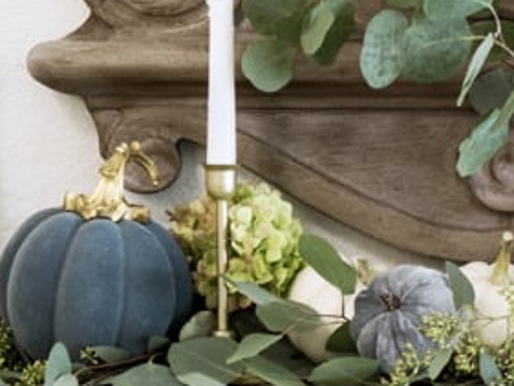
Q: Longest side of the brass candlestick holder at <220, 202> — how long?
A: About 0.14 meters.
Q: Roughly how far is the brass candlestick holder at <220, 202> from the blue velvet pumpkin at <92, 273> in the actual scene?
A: Somewhere around 0.12 meters.
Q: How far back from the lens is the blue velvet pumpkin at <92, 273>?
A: Maybe 2.39 meters.
